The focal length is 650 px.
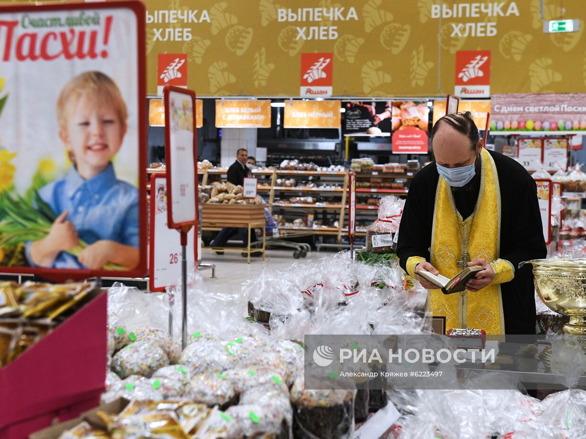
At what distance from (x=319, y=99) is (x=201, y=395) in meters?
10.7

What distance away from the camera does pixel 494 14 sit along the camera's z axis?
706 cm

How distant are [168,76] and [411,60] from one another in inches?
113

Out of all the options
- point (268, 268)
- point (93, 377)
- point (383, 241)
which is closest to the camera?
point (93, 377)

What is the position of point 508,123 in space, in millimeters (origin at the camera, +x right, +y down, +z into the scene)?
(2237, -1002, 6700)

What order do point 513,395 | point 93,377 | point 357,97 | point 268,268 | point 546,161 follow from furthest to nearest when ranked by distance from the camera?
point 357,97, point 546,161, point 268,268, point 513,395, point 93,377

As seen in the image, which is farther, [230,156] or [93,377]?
[230,156]

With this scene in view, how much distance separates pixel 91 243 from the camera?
3.86 feet

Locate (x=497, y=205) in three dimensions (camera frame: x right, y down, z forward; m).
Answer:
(0.80, -0.05, 2.51)

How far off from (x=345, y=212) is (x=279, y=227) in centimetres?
132

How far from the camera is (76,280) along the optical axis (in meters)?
1.23

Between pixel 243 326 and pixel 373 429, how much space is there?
0.57 m

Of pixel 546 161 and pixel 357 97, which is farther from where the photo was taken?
pixel 357 97

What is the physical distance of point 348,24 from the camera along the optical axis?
24.4 feet

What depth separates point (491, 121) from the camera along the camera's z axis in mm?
6789

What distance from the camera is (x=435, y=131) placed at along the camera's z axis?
2329 mm

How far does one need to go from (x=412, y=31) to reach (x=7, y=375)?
700 centimetres

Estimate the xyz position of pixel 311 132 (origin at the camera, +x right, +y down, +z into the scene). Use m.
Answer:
(0.46, -2.20, 16.39)

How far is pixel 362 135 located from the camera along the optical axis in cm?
1299

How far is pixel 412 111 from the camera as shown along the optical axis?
11285 mm

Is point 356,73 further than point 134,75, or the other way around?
point 356,73

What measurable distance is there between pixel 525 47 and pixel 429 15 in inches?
43.8

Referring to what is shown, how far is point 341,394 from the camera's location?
1.25 m
